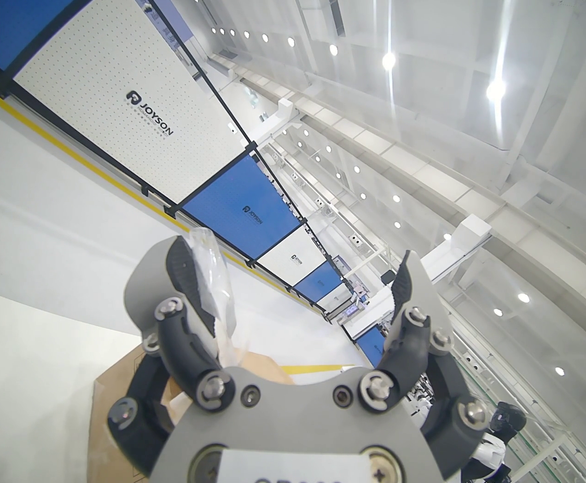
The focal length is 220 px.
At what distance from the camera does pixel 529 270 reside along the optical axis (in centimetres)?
630.5

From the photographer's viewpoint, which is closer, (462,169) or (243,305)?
(243,305)

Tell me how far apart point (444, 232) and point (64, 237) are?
36.031ft

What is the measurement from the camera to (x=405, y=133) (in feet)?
29.975

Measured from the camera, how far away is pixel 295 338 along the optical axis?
3038 mm

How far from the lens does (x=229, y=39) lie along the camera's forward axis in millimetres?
13438

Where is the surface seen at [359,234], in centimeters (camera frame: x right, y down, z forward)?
(358.2, -35.9, 1177.7)

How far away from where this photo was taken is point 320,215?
12572mm

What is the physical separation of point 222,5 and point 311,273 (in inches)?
671.05

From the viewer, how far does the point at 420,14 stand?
585.9 centimetres

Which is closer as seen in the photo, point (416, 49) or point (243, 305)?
point (243, 305)

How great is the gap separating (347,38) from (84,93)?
10.527 m

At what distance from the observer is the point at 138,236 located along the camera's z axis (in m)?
1.655

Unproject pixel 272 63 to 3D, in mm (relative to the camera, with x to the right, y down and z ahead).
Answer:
(-1266, -10641, 12781)

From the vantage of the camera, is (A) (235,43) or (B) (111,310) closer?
(B) (111,310)

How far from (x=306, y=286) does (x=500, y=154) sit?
7.797 m

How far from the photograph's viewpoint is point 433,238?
983.8 cm

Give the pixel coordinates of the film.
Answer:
(213, 274)
